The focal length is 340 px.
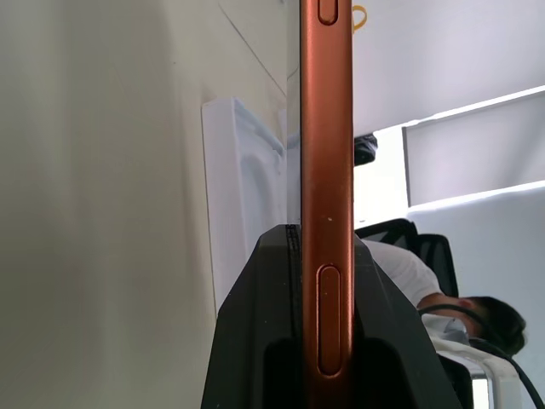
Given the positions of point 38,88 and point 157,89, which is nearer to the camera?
point 38,88

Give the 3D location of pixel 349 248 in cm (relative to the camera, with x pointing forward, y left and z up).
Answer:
(6.0, -1.4, -0.8)

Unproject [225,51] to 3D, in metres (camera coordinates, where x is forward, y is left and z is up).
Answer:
(0.262, 0.037, 0.121)

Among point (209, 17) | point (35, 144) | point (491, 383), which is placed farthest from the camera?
point (209, 17)

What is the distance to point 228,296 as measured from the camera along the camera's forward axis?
69 millimetres

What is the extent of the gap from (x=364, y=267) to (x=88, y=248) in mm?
84

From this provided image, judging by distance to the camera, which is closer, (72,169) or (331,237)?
(331,237)

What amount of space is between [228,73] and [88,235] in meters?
0.19

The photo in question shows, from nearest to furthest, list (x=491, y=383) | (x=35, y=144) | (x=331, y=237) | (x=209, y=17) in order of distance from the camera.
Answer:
(x=331, y=237) → (x=35, y=144) → (x=491, y=383) → (x=209, y=17)

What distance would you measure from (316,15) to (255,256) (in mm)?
51

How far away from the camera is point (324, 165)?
2.41 inches

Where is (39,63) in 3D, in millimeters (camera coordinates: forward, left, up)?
(104, 73, 45)

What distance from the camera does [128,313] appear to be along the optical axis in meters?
0.11

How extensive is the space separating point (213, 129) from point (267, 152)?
91 millimetres

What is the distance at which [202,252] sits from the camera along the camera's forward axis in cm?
16.8

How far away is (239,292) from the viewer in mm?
70

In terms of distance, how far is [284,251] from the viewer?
75 mm

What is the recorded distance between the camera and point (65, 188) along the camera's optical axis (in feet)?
0.34

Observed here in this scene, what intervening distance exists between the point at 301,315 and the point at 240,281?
1.6 centimetres

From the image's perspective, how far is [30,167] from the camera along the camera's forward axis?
94 millimetres

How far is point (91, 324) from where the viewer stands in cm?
9.9

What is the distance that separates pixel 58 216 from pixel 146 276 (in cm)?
4.0

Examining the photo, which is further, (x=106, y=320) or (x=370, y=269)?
(x=106, y=320)
